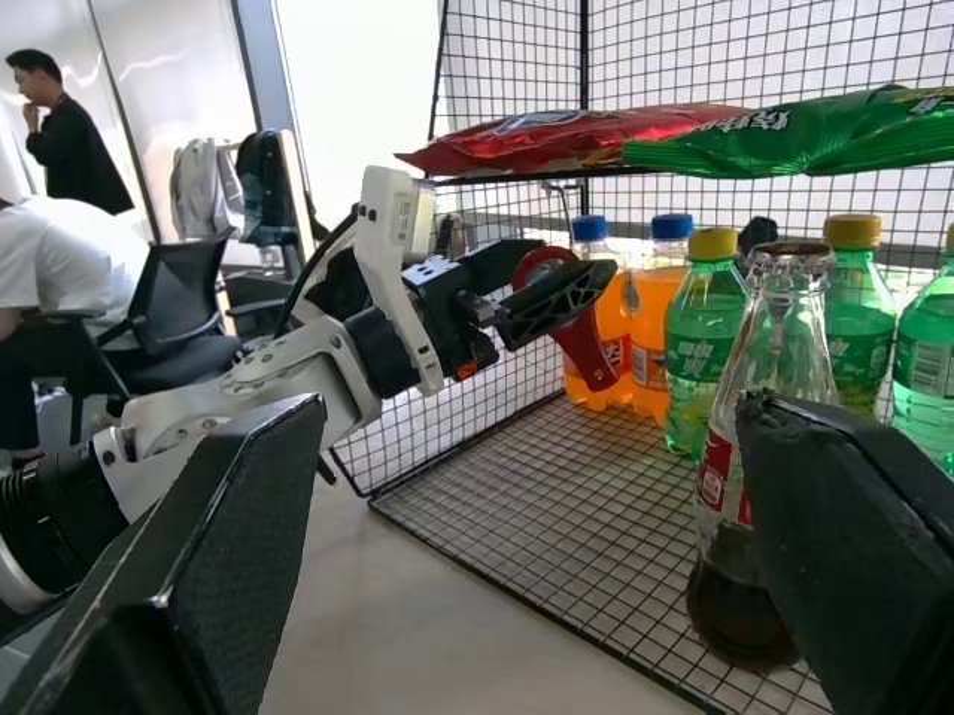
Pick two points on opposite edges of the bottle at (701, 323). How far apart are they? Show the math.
True size ≈ 15.2 cm
Endpoints: (666, 441), (730, 228)
Size in the image = sqrt((730 - 666)^2 + (441 - 228)^2) = 222 px
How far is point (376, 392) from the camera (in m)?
0.289
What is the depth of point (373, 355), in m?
0.276
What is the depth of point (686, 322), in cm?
36.0
